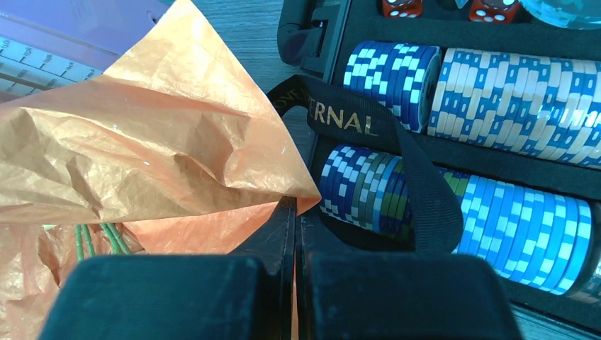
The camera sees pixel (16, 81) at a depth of 16.5 cm.
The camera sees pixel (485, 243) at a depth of 11.9 cm.
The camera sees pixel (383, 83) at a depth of 13.4 cm.
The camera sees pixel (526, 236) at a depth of 11.4 cm.
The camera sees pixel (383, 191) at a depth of 13.5 cm.
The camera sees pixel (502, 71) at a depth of 11.6 cm.
